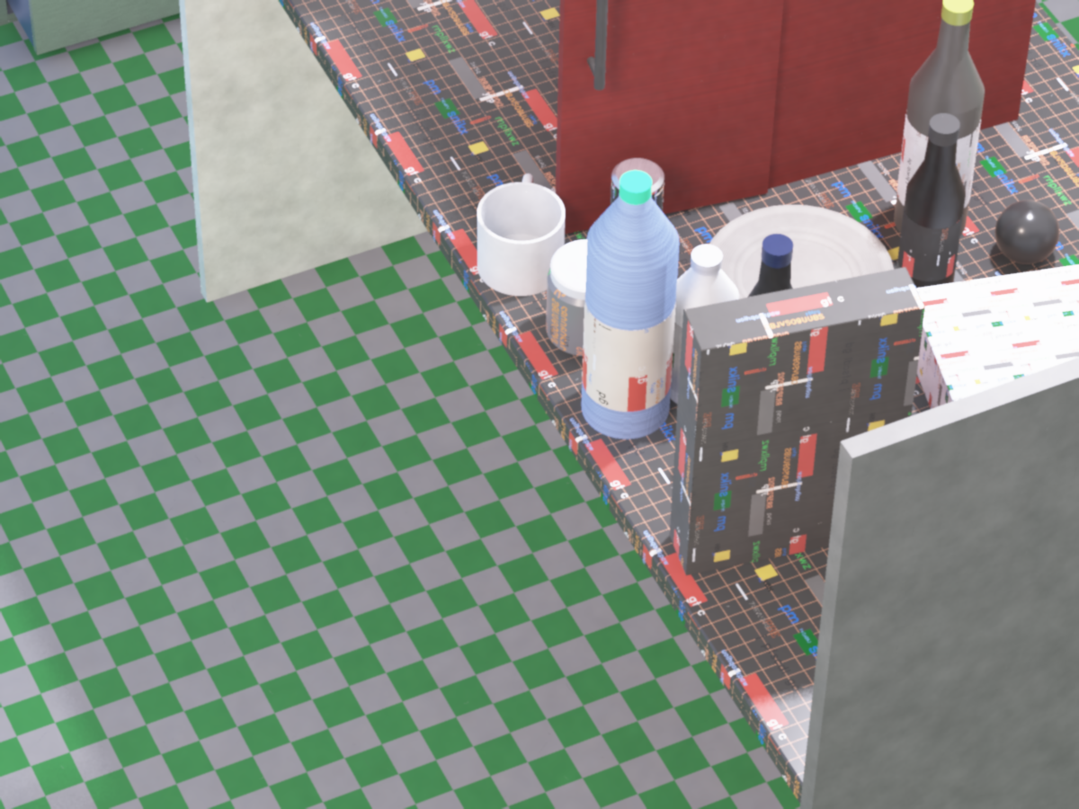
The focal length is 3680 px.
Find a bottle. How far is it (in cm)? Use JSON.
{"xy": [933, 209], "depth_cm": 368.0}
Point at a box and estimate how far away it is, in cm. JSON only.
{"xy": [783, 411], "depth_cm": 339.5}
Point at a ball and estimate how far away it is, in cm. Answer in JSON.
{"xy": [1027, 232], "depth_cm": 378.0}
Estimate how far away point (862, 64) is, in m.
3.82
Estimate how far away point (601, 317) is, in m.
3.54
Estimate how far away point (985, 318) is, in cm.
367.4
